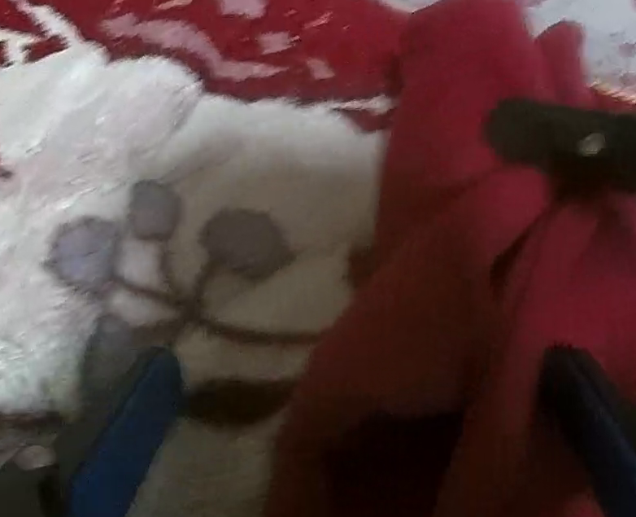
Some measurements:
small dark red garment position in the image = (528, 366)
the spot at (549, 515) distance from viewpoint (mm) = 95
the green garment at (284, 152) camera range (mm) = Green garment not visible
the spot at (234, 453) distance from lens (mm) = 121
